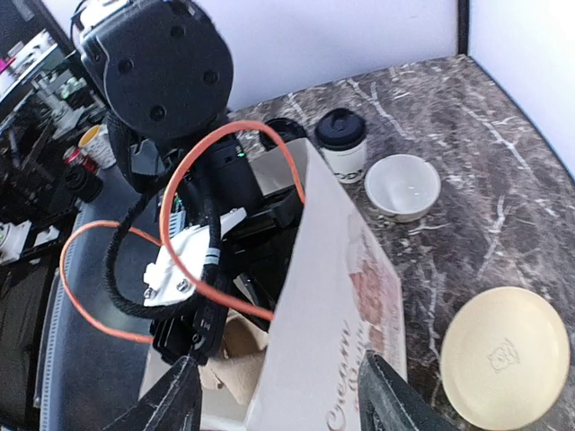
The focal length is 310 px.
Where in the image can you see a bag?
(333, 295)

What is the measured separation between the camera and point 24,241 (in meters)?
0.809

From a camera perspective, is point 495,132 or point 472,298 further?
point 495,132

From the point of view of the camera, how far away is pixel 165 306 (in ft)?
0.443

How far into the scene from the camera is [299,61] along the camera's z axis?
0.737m

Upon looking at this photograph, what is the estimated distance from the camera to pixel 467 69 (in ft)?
2.061

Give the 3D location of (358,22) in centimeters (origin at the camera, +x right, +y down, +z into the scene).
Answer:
(20.1, -48.7, 65.4)

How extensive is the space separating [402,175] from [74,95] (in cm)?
135.5

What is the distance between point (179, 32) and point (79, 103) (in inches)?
55.57

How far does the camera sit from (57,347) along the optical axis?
0.557m

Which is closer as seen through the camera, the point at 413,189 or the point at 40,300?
the point at 413,189

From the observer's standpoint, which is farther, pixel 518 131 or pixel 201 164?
pixel 518 131

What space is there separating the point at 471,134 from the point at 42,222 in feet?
4.036

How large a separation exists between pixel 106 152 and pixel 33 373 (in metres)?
0.671

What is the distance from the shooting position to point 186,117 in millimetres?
119

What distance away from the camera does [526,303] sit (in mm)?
327

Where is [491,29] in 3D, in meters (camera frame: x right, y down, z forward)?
(0.516, -0.454, 0.527)

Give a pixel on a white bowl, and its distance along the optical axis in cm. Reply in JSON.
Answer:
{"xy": [405, 185], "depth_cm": 49.0}

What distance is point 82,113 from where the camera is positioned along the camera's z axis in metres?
1.176

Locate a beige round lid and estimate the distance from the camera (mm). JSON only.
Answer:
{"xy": [505, 357], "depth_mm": 313}
